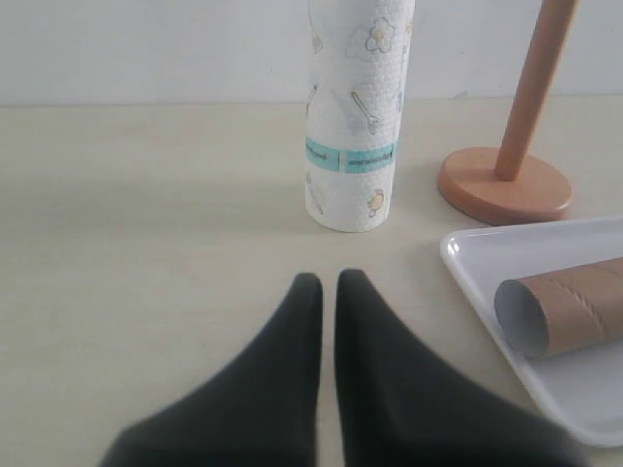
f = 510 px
(1) If the brown tube at (557, 312) is nudged a bit to the right in the camera view, does the horizontal gap between it and the paper towel roll at (359, 8) shrink?
Solution: no
(2) Tap the brown tube at (557, 312) on its right side, camera view. Does the brown tube at (557, 312) end up closer or farther, relative to the paper towel roll at (359, 8)?
Solution: closer
